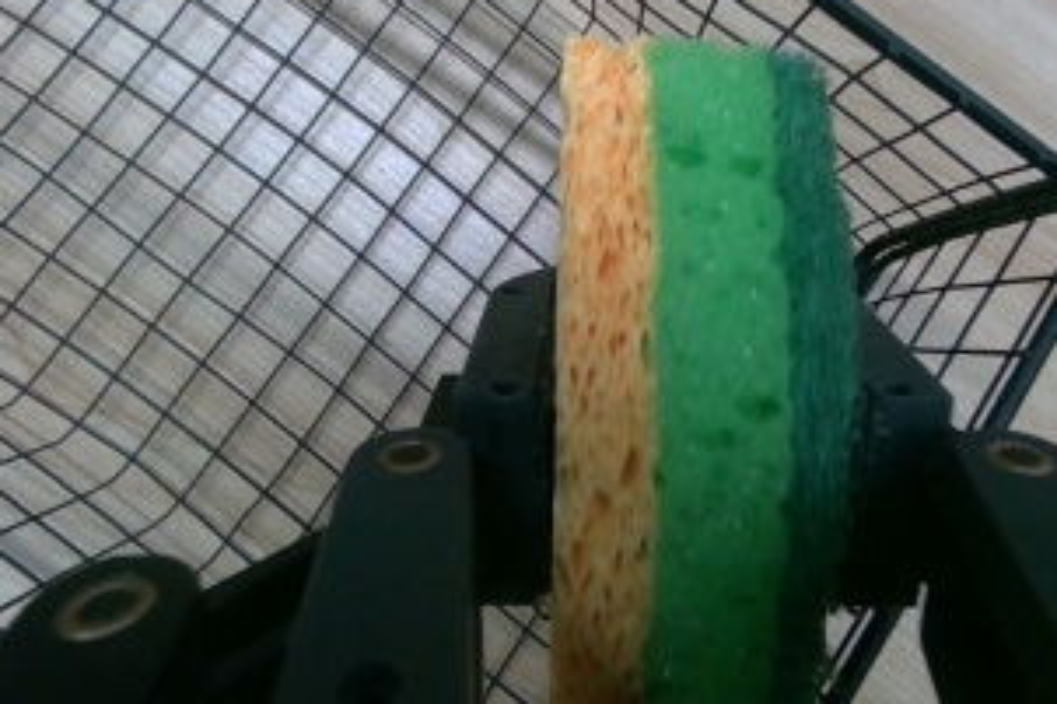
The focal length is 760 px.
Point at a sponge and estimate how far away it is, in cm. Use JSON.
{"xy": [708, 380], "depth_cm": 6.4}
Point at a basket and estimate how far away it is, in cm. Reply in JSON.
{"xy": [211, 64], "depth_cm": 17.1}
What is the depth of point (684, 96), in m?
0.071
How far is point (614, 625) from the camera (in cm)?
6.5
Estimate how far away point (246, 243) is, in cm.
16.7
